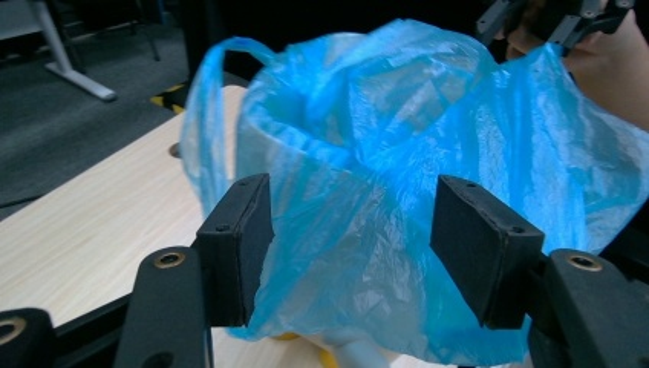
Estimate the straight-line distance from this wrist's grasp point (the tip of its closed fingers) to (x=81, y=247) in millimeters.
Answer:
462

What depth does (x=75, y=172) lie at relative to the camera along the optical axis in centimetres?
135.6

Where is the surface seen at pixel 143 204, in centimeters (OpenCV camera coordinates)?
(-27.1, 3.1, 49.4)

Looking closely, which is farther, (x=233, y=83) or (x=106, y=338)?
(x=233, y=83)

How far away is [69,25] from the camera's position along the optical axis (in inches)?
83.69

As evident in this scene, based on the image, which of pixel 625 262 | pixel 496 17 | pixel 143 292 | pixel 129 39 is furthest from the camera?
pixel 129 39

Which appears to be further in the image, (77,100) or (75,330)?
(77,100)

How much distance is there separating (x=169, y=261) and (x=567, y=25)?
0.28 meters

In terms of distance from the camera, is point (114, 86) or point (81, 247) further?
point (114, 86)

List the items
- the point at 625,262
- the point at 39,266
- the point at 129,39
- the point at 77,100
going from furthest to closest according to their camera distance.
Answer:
1. the point at 129,39
2. the point at 77,100
3. the point at 625,262
4. the point at 39,266

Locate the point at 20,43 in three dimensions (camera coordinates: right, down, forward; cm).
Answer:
(-174.7, -80.8, 190.2)

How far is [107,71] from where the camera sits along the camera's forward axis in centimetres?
194.7

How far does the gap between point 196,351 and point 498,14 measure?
0.947ft

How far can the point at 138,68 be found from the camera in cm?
202.2

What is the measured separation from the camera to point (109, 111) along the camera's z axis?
1.68m

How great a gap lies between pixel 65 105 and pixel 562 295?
7.015ft

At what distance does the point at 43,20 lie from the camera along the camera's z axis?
1.66 m

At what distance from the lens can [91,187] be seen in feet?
1.65

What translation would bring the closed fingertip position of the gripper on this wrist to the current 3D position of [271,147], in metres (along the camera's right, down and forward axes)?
(-0.036, -0.026, 0.053)

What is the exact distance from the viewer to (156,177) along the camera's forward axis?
53.9 cm

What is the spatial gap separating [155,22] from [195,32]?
0.99 m

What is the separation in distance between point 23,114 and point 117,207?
1606mm

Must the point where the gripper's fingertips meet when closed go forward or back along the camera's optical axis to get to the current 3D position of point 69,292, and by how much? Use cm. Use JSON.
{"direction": "forward", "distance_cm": 27.5}

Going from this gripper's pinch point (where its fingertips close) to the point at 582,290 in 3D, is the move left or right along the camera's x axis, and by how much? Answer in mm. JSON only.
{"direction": "right", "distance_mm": 36}

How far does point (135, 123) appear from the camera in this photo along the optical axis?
1.63m

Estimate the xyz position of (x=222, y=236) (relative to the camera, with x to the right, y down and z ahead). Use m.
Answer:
(-0.022, 0.012, 0.073)

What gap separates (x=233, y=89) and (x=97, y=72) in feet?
5.46
